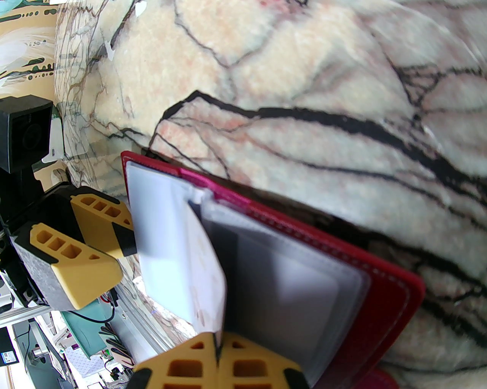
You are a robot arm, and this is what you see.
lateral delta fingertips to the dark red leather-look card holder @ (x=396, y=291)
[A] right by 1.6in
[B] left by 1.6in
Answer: A
